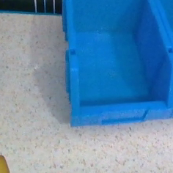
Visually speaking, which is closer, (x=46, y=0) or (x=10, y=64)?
(x=10, y=64)

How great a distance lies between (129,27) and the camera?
57.1 cm

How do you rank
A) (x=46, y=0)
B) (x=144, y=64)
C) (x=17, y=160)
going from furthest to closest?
(x=46, y=0)
(x=144, y=64)
(x=17, y=160)

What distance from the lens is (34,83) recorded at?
50.0cm

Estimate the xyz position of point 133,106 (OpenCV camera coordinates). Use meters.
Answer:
(0.069, 0.028, 0.412)

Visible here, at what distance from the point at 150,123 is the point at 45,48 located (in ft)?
0.777

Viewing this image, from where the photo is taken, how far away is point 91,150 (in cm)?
43.2

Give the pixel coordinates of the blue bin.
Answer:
[123,108]

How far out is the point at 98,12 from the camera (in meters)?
0.553

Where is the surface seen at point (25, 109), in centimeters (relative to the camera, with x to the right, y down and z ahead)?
(-9.1, 3.5, 46.9)

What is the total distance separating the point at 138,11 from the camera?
0.536 m

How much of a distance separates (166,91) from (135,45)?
17.3 centimetres

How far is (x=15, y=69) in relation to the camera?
1.694ft

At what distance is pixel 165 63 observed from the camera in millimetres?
409

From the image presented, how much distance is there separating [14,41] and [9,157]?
0.225m

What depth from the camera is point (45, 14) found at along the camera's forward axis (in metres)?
0.626

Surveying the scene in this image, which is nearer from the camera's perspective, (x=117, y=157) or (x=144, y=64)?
(x=117, y=157)

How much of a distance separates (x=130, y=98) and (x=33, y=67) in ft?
0.577
